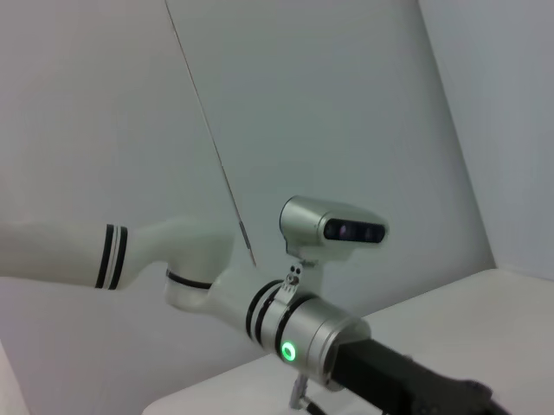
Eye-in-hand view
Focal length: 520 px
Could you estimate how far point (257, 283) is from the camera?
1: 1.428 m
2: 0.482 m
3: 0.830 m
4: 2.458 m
2
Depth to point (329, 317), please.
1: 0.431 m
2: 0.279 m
1
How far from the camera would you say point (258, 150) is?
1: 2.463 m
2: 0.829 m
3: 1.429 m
2
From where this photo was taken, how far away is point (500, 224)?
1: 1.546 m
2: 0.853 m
2
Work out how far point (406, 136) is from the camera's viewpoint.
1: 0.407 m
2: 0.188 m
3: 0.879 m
3
